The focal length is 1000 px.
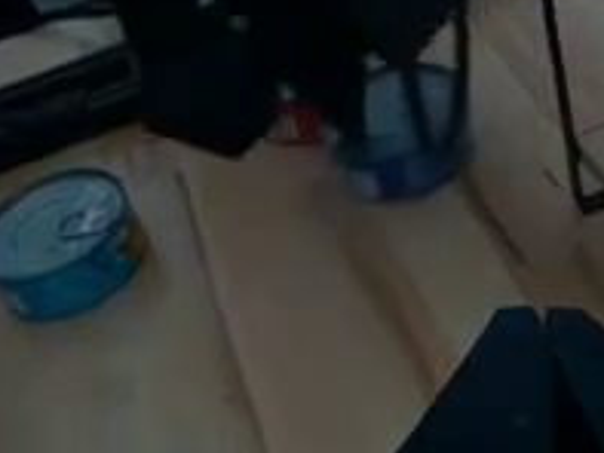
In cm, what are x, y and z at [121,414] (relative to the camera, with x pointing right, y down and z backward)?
(-8.2, 8.8, -48.8)

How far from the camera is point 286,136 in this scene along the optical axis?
1.985 ft

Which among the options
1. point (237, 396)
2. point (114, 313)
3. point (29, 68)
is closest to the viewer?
point (237, 396)

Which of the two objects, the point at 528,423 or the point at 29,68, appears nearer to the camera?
the point at 528,423

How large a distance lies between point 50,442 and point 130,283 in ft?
0.33

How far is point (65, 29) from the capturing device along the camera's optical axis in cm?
80.1

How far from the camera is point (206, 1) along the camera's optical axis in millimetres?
484

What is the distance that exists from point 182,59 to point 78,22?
0.36m

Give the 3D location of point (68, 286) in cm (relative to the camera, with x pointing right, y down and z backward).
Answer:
(-11.8, 3.0, -54.0)

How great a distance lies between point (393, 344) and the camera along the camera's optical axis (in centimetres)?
46.8

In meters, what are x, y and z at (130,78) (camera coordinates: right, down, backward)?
(-0.113, -0.101, -0.695)

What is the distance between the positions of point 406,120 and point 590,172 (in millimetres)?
102

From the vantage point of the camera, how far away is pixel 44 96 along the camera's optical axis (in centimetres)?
70.2

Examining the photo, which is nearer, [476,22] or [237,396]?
[237,396]

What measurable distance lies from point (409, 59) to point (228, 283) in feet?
0.54

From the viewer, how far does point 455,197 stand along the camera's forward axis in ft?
1.74

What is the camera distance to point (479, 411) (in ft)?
0.26

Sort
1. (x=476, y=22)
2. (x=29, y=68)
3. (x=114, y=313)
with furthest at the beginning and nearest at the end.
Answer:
1. (x=29, y=68)
2. (x=476, y=22)
3. (x=114, y=313)

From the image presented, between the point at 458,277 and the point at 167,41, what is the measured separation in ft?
0.58

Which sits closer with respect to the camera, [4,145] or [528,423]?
[528,423]

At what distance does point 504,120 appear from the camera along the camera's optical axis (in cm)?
56.8

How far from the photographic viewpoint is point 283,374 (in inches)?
18.68

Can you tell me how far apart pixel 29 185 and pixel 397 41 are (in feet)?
0.86
